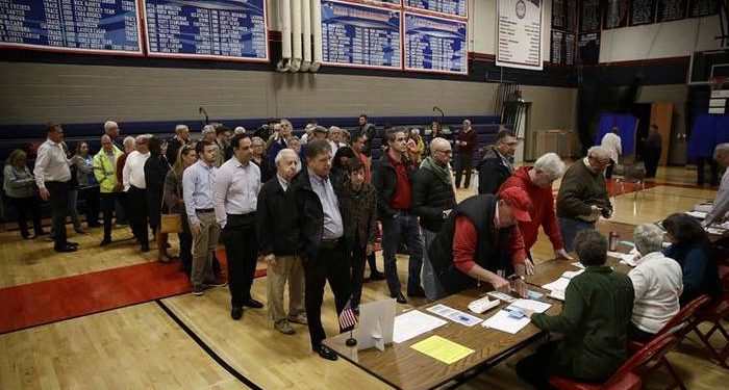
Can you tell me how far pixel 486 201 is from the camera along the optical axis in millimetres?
2621

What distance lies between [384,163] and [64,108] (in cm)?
612

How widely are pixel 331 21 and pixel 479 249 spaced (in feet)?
27.6

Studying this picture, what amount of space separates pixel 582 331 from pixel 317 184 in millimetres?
1792

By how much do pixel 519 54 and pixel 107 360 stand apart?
1405cm

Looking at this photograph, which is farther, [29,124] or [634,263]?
[29,124]

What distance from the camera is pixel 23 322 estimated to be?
3.90 meters

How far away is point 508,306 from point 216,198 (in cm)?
241

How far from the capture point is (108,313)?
13.4 ft

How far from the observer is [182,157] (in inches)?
179

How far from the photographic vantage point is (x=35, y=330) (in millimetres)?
3777

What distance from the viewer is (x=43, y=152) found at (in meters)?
5.60

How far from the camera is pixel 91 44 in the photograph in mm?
7387

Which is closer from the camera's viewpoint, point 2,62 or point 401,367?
point 401,367

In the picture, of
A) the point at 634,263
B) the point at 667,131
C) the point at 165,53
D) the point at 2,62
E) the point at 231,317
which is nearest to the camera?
the point at 634,263

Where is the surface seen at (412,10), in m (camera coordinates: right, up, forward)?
(1.18, 4.50, 11.34)

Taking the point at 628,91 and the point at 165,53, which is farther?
the point at 628,91

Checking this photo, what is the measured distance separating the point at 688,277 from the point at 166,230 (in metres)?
4.37

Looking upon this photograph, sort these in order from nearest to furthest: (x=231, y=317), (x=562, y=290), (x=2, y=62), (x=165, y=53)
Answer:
(x=562, y=290) < (x=231, y=317) < (x=2, y=62) < (x=165, y=53)

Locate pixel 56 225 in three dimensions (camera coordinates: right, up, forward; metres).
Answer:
(-3.85, -0.38, 5.81)

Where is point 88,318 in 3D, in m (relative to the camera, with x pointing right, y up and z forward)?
(-2.37, -1.06, 3.98)

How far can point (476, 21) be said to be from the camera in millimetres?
13180

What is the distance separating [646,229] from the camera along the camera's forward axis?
269 centimetres
